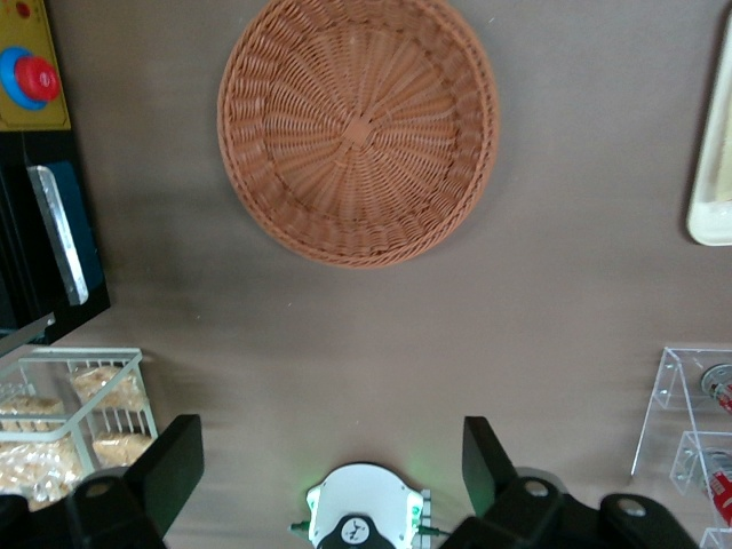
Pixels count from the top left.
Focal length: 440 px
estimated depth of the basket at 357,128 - 49.8 centimetres
